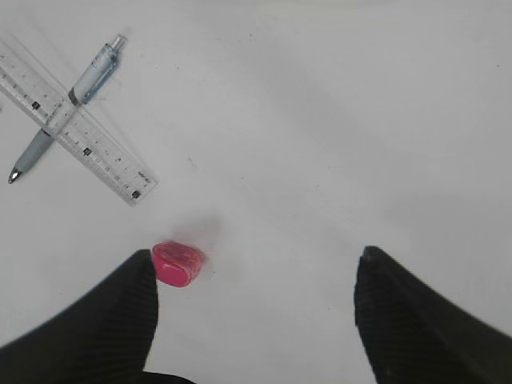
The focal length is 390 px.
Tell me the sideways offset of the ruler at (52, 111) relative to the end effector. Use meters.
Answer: left by 0.151
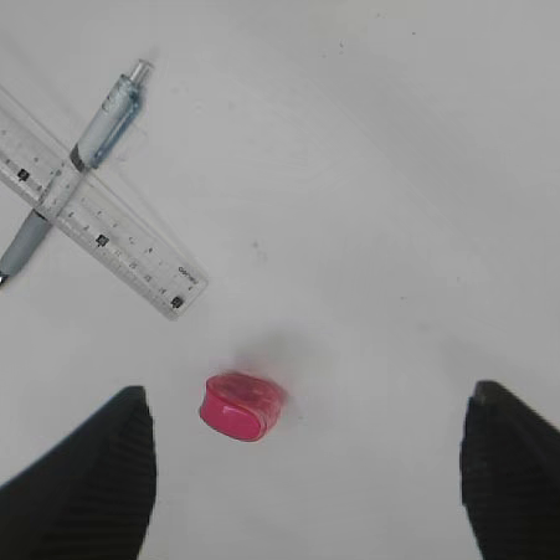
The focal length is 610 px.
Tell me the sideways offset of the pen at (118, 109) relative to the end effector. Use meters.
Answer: left by 0.088
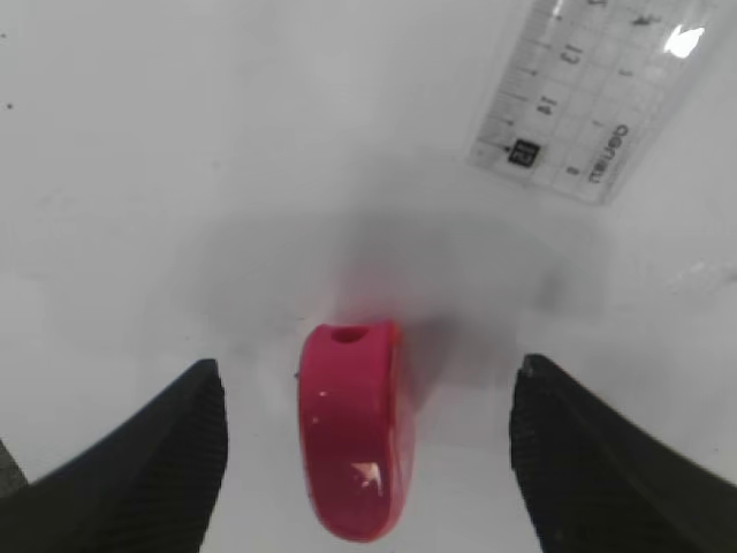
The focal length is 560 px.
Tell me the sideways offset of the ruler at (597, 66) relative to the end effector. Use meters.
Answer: right by 0.045
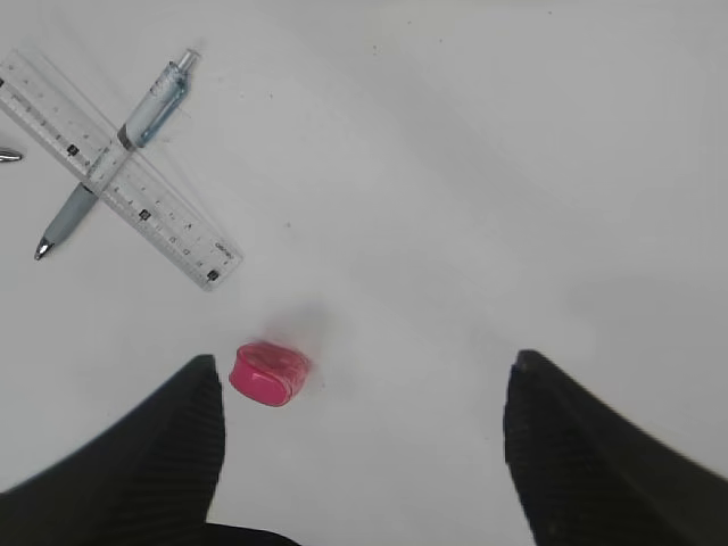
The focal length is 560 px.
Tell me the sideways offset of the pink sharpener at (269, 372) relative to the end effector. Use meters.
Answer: left by 0.046
